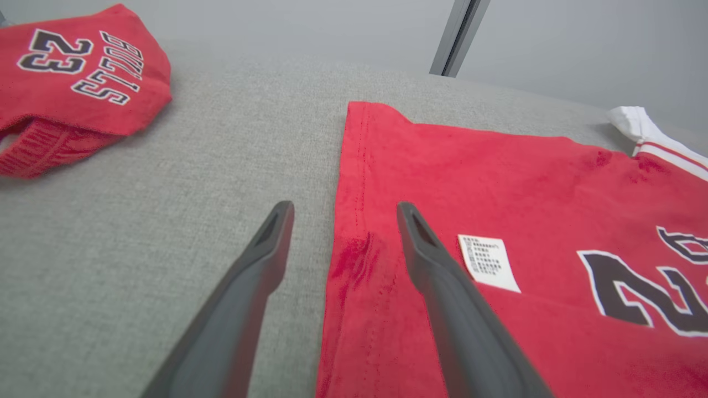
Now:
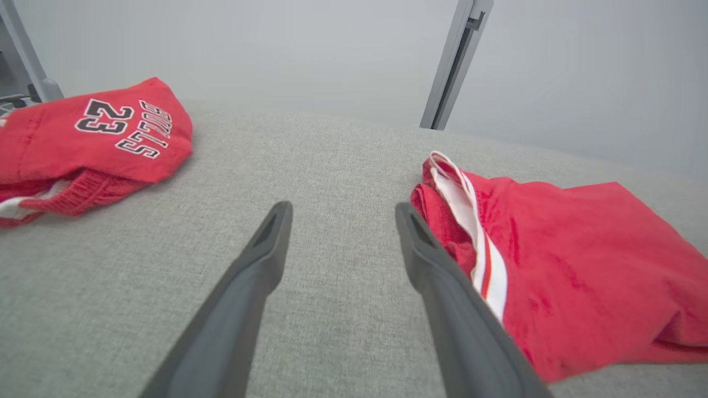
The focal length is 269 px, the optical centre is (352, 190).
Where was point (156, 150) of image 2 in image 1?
[125, 95]
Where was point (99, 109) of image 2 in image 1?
[49, 42]
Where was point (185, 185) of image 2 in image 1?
[165, 139]
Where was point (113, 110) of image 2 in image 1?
[67, 43]
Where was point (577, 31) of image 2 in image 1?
out of view
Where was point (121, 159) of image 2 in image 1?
[80, 106]
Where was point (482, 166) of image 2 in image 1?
[510, 118]
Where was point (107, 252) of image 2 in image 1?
[72, 223]
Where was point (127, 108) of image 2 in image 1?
[84, 41]
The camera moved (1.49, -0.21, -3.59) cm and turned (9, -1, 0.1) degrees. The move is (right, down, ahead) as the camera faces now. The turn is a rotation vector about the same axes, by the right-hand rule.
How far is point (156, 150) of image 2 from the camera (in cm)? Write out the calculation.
Same point in image 1: (125, 95)
Lens distortion: too large to triangulate
Estimated depth ≈ 21.2 cm
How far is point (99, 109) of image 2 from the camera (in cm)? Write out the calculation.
Same point in image 1: (49, 42)
Lens distortion: too large to triangulate
Estimated depth ≈ 20.8 cm
